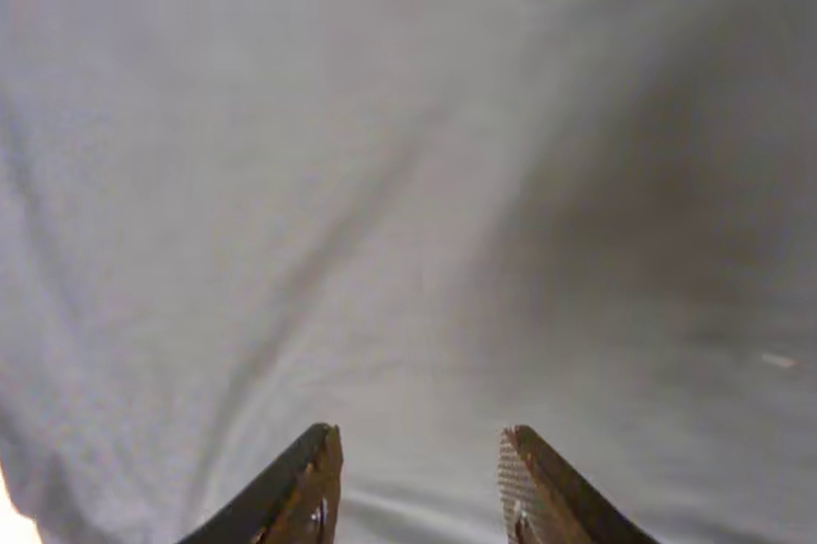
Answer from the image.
Moving forward 20 centimetres along where it's aimed, does the hand stay short of the garment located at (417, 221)? (Y/N)
N

